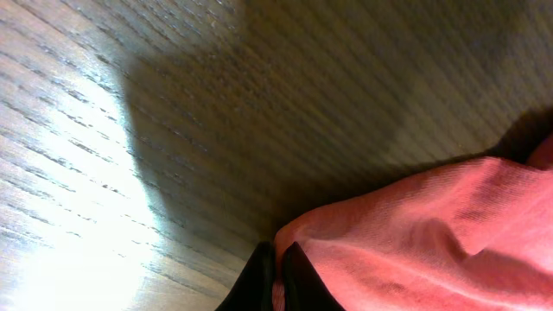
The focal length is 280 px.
> Could you figure out which of the surface at column 334, row 147 and the surface at column 108, row 71 is farther away?
the surface at column 334, row 147
> Depth estimate for the surface at column 213, row 250, please.
about 10.0 centimetres
> Would you say the surface at column 244, row 109 lies more than 20 centimetres from where the camera is?
no
> How much distance separates the camera from the surface at column 76, row 243?
about 8.8 centimetres
> Work out how far the surface at column 123, row 97 is from the camera's viewpoint.
about 7.0 centimetres
> i need the depth for the surface at column 32, row 146
about 7.2 centimetres
